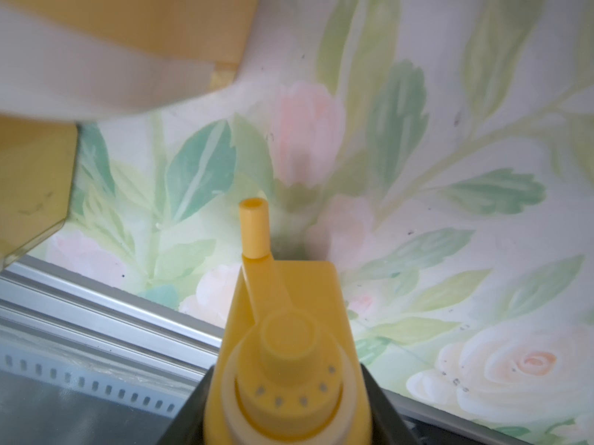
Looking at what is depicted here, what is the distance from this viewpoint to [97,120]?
0.101 metres

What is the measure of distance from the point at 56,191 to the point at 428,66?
158 mm

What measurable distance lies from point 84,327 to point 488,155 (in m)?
0.262

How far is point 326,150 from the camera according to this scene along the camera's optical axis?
0.109 m

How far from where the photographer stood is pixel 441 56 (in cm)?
9.2

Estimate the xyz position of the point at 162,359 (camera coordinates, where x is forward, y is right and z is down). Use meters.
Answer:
(0.192, -0.108, 0.102)

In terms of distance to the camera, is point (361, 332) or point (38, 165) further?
point (361, 332)

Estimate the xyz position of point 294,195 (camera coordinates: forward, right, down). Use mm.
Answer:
(119, -1, -12)

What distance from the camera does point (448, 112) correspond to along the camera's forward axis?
102 millimetres

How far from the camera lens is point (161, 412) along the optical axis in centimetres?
22.7

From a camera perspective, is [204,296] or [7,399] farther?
[7,399]

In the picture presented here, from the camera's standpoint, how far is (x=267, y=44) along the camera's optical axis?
0.293ft

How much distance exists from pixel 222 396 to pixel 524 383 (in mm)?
251

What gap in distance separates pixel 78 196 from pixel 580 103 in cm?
21.8

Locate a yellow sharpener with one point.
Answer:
(284,347)

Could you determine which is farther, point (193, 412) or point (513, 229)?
point (513, 229)

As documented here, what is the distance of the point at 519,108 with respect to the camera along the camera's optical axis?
0.101m

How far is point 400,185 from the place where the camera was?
4.61 inches
